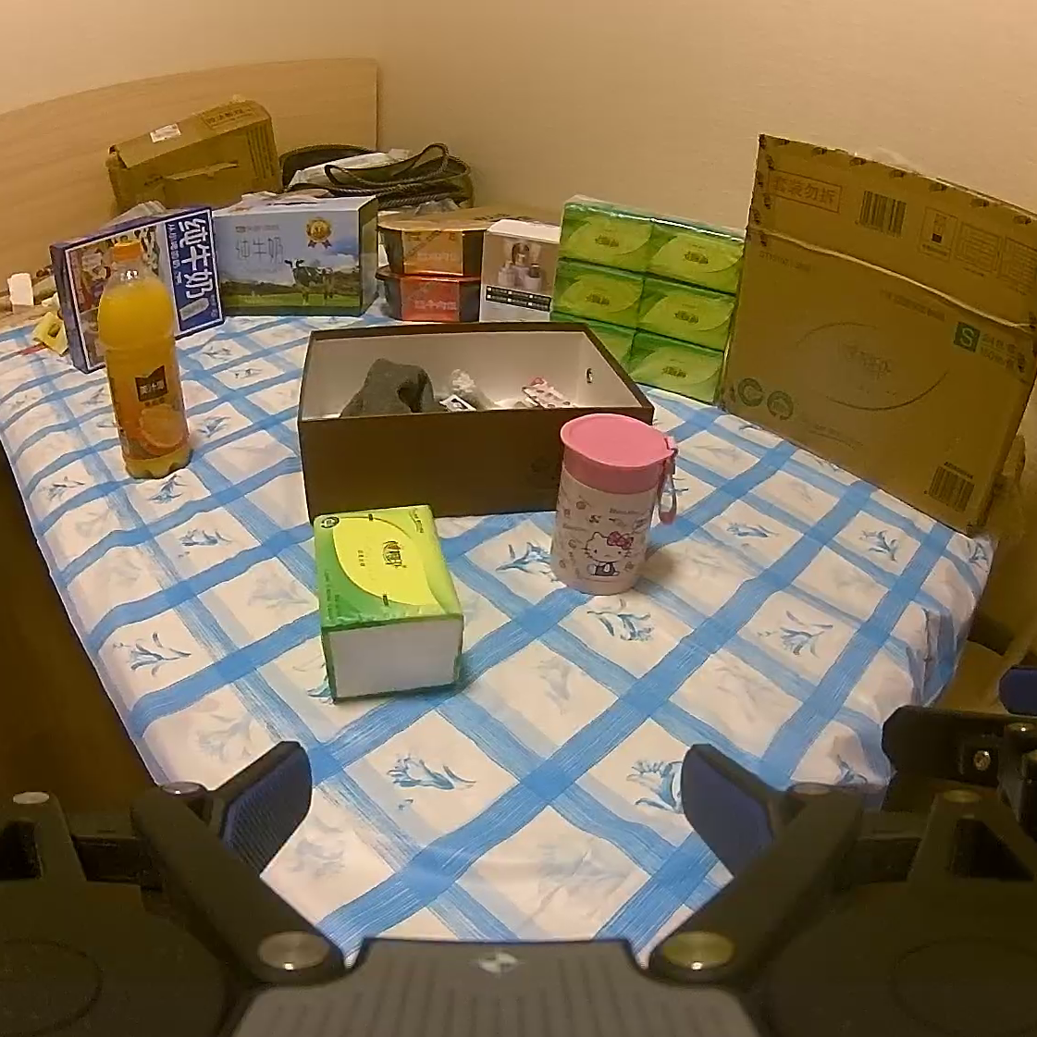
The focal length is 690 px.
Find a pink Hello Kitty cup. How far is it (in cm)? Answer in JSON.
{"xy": [609, 504], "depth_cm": 56.0}
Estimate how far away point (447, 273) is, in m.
1.075
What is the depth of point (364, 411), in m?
0.689
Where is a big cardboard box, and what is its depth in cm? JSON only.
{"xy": [886, 333], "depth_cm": 68.7}
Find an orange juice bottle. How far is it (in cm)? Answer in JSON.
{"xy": [141, 365], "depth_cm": 65.4}
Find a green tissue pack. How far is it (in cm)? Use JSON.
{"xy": [388, 601], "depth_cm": 47.3}
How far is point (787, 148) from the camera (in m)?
0.663
